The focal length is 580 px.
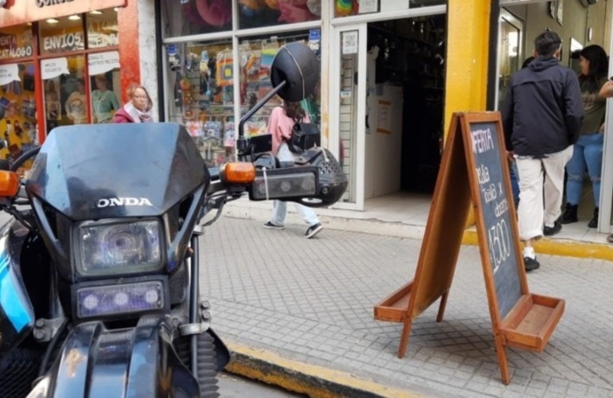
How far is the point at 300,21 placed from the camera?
25.4ft

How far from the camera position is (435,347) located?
3.66 m

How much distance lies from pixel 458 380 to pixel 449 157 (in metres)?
1.25

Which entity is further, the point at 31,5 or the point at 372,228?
the point at 31,5

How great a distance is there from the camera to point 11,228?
2115 millimetres

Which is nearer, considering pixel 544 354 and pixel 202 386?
pixel 202 386

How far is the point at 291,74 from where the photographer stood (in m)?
2.37

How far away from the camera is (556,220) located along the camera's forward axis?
5.96 m

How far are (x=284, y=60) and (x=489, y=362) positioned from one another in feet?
7.28

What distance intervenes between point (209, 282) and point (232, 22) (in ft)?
15.0

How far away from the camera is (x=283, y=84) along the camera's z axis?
2.39 meters

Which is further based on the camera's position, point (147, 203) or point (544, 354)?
point (544, 354)

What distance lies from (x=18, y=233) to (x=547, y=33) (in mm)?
4494

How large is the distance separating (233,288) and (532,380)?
2.65m

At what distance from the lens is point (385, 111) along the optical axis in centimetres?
870

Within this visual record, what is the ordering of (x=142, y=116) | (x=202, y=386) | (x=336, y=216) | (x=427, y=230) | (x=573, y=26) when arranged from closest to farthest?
(x=202, y=386) < (x=427, y=230) < (x=142, y=116) < (x=336, y=216) < (x=573, y=26)

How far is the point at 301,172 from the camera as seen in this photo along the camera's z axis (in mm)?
2199

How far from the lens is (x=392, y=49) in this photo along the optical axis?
8875mm

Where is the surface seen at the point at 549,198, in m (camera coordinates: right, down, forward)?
(2.31, 0.00, 5.47)

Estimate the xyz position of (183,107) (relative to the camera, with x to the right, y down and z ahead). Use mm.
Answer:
(-1984, -1470, 9281)

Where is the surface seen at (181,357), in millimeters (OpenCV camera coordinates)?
(-413, 520, 1896)

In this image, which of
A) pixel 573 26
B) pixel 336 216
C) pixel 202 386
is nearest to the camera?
pixel 202 386

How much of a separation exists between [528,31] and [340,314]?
5106 mm
